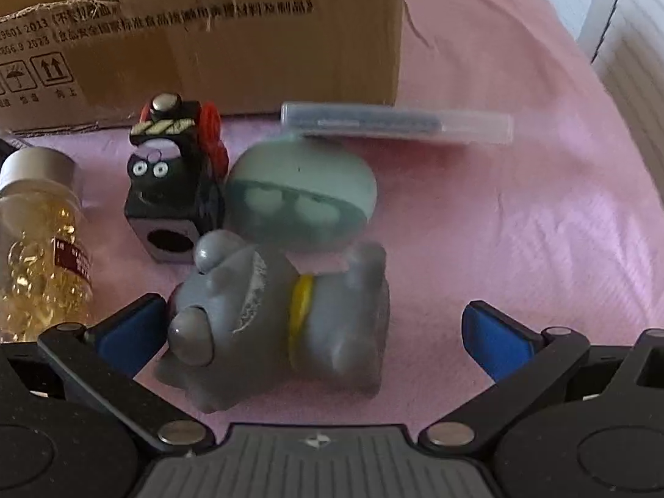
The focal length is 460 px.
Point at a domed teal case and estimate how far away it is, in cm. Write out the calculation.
Pixel: (303, 198)
Opposite edges: (227, 178), (373, 213)
Apparent size = sqrt((373 - 227)^2 + (213 - 178)^2) = 150 px
Actual size ≈ 5.6 cm
Distance = focal length * actual size / apparent size = 460 * 5.6 / 150 = 17.2 cm
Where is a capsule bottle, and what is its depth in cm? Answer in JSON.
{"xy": [36, 247], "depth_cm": 13.4}
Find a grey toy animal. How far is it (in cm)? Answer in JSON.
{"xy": [271, 326], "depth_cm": 12.0}
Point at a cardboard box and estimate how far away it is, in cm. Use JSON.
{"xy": [235, 34], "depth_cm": 17.6}
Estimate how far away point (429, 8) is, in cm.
28.5
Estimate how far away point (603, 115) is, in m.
0.217
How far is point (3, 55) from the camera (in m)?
0.174
